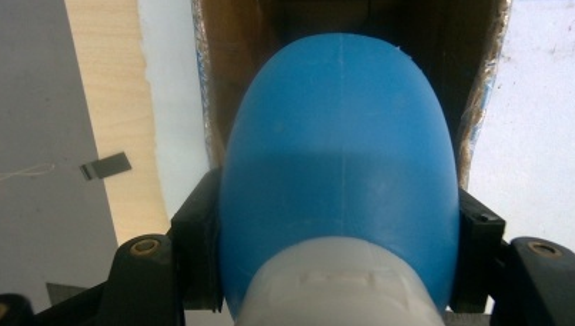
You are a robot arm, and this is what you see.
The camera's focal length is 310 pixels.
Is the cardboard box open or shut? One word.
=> Open
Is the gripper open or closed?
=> The gripper is closed around an object, with its fingers held apart by it.
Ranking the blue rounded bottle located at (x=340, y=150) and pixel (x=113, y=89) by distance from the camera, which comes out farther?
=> The more distant is pixel (x=113, y=89).
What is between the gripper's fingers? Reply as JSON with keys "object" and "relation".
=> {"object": "blue bottle with a white cap", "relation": "between the gripper's fingers"}
